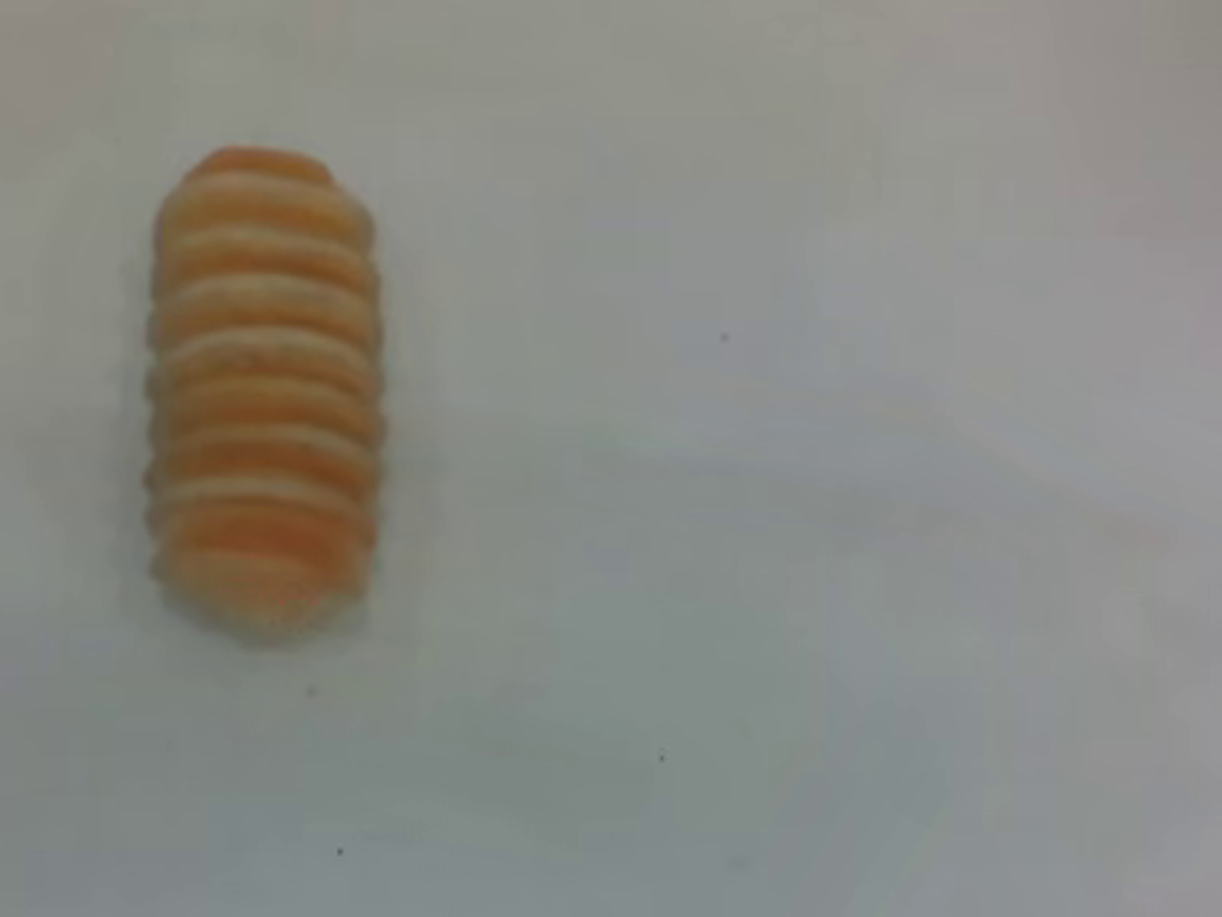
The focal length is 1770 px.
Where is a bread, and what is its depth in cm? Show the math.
Location: (266, 388)
Endpoints: (146, 391), (382, 391)
Apparent span = 382 - 146 = 236 px
Real span ~ 6.3 cm
Distance = focal length * real span / apparent span = 1770 * 6.3 / 236 = 47.2 cm
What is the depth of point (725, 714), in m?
0.463
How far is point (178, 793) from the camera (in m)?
0.454
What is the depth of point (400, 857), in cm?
44.6
